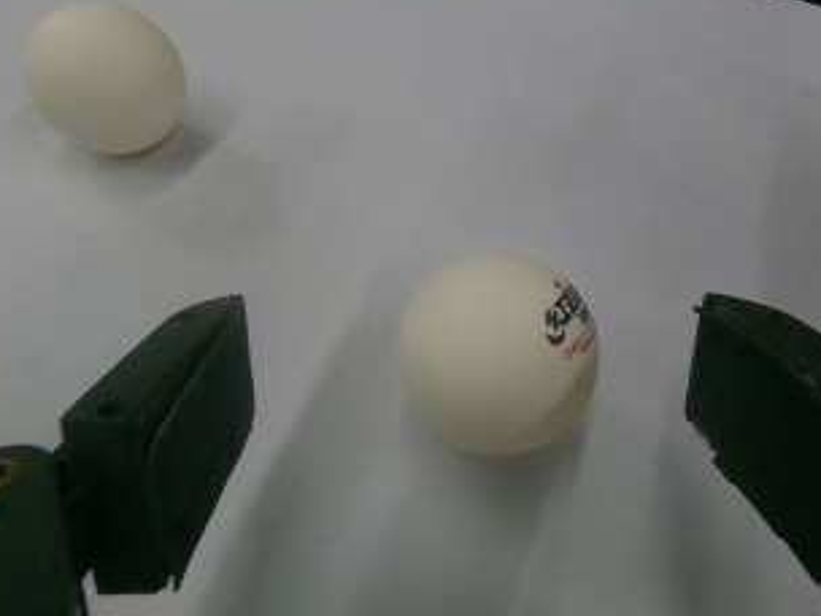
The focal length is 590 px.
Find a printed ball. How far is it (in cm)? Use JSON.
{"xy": [500, 357], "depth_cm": 10.0}
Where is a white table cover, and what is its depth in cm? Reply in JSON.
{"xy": [406, 117], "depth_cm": 19.5}
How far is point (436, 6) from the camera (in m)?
0.244
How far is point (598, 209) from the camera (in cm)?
17.7
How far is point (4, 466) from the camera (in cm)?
6.0
